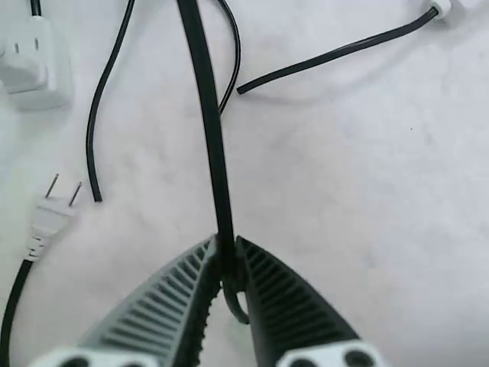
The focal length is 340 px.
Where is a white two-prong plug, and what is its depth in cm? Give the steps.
Pixel: (55, 213)
Opposite edges: (33, 214), (68, 225)
Span in the image = sqrt((68 - 33)^2 + (225 - 214)^2) = 37 px
Physical span ≈ 2.5 cm
Distance = focal length * physical span / span in the image = 340 * 2.5 / 37 = 23.0 cm
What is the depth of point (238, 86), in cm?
22.2
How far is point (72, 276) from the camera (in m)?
0.215
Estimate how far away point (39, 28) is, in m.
0.231
